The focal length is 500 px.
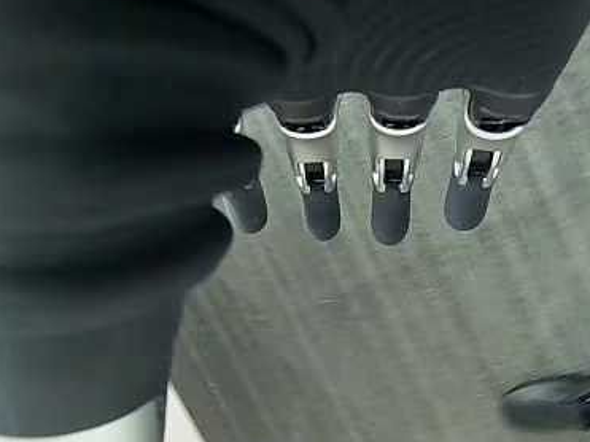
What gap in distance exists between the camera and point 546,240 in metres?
0.583

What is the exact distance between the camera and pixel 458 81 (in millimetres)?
92

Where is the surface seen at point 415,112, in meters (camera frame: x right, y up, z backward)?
(0.031, 0.028, -0.133)

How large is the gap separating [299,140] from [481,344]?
1.896ft

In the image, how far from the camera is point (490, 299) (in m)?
0.628

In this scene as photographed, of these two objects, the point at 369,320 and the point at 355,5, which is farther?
the point at 369,320

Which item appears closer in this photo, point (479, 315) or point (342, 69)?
point (342, 69)

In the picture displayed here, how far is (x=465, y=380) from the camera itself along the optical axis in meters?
0.663

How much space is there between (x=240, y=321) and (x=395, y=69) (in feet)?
2.675

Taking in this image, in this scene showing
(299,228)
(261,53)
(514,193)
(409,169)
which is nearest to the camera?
(261,53)

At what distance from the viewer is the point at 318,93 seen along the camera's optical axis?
9.2 cm

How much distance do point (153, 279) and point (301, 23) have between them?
3.7 centimetres

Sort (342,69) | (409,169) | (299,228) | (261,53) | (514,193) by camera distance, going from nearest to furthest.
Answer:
(261,53) → (342,69) → (409,169) → (514,193) → (299,228)

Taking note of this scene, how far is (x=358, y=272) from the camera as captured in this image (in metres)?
0.728

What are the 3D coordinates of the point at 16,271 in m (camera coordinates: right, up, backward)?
(-0.029, -0.006, -0.055)

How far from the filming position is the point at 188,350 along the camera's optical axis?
95.8 centimetres

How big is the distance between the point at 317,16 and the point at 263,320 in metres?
0.801

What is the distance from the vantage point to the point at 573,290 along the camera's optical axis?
0.573 meters

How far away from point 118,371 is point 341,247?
67.7 cm

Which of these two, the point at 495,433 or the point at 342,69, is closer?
the point at 342,69

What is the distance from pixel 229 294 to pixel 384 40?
0.816 meters

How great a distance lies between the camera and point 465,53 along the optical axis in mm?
84

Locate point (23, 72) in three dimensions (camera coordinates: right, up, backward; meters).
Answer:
(-0.023, 0.012, -0.048)
